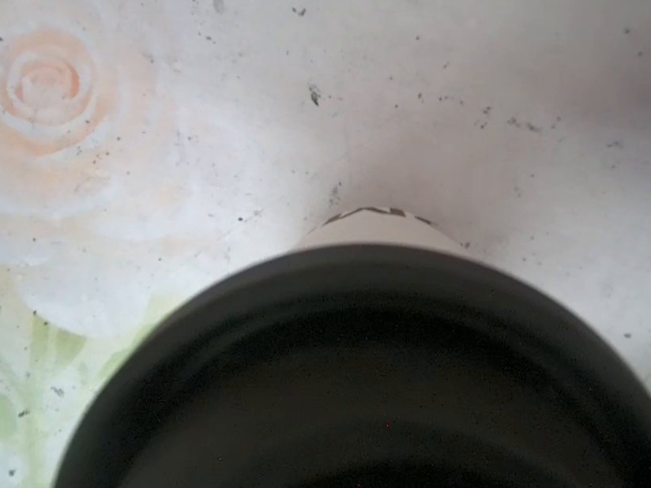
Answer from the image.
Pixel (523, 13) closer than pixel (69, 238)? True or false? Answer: true
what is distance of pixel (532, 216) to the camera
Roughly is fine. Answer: 172 mm
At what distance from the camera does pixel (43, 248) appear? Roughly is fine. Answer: 193 mm
